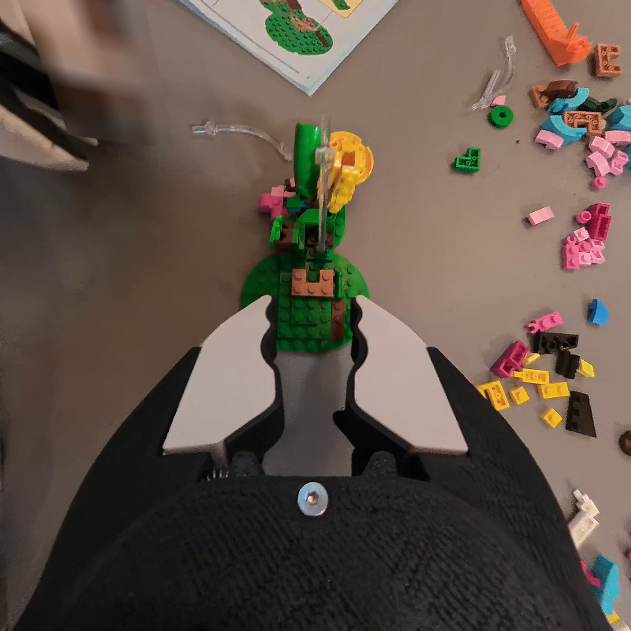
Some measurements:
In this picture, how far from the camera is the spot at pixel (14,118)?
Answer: I'd estimate 7.9 centimeters.
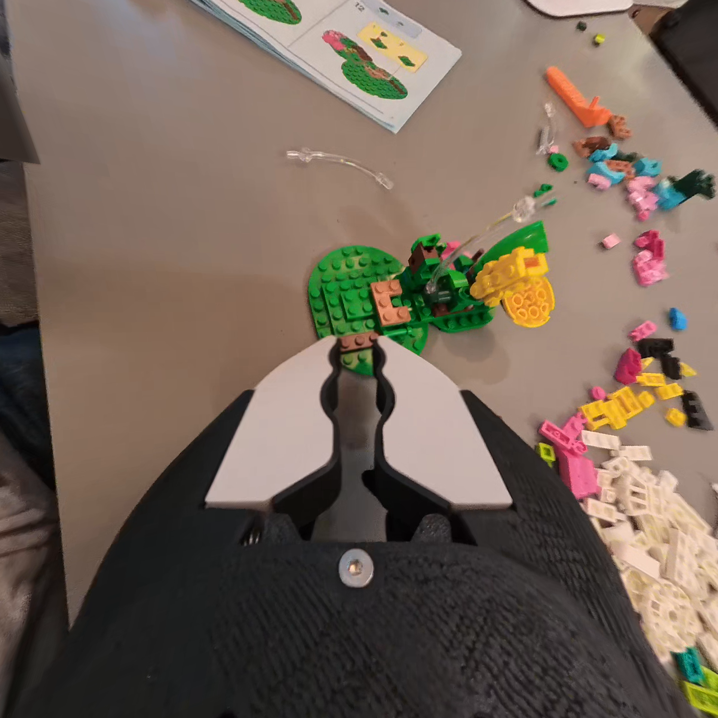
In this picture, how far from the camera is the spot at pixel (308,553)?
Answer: I'd estimate 5.2 centimeters.
